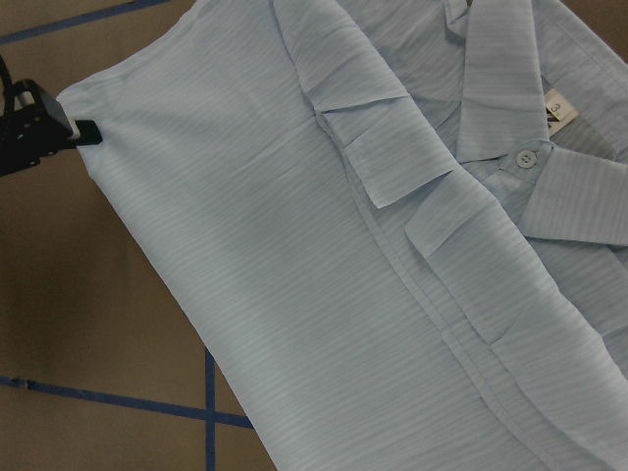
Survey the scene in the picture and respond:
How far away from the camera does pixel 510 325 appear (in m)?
0.317

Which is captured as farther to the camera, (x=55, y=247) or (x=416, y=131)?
(x=55, y=247)

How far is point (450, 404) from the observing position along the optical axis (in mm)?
332

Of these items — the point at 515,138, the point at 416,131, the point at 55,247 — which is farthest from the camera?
the point at 55,247

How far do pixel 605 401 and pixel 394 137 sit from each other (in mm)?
228

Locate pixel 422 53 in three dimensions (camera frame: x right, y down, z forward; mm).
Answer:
(80, -135, 340)

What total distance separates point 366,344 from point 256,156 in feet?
0.597

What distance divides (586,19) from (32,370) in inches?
23.53

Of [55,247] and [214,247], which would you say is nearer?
[214,247]

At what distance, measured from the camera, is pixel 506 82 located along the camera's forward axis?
0.319 m

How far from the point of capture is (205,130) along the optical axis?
1.344 ft

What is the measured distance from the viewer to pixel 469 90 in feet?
1.075

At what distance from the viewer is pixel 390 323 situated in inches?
13.71

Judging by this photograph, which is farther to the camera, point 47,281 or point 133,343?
point 47,281

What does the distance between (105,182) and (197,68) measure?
0.146 m

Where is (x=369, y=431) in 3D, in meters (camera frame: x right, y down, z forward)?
(0.042, 0.153, 0.353)

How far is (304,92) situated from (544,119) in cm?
18.1

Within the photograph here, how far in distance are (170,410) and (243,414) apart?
79 millimetres

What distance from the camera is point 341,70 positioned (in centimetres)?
36.2

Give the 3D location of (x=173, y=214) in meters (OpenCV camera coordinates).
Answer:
(-0.132, -0.018, 0.421)

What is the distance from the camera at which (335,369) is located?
36.3 cm

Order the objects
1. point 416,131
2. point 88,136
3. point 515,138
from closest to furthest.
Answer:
1. point 515,138
2. point 416,131
3. point 88,136

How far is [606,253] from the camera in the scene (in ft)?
0.977
